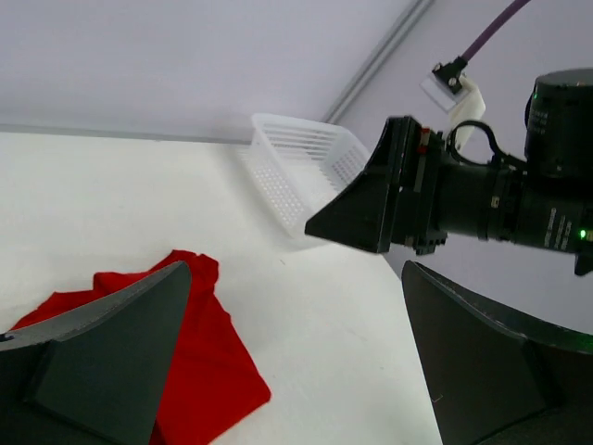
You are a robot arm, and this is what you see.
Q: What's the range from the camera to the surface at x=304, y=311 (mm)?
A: 583 mm
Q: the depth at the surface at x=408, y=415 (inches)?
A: 22.5 in
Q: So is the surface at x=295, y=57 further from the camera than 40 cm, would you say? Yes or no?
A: yes
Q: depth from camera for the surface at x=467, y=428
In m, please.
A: 0.093 m
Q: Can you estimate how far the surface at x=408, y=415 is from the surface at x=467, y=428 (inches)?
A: 21.8 in
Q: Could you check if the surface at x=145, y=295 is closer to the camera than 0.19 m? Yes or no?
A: yes
